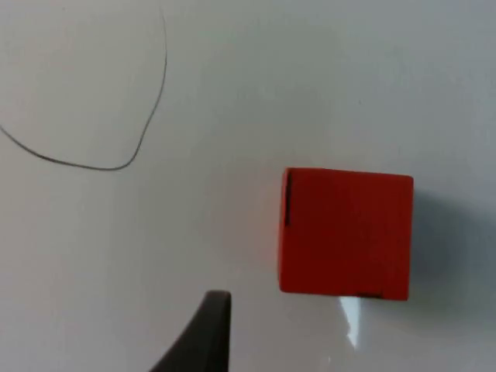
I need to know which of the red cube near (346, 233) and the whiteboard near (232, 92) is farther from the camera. whiteboard
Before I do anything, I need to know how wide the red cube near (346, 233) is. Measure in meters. 0.051
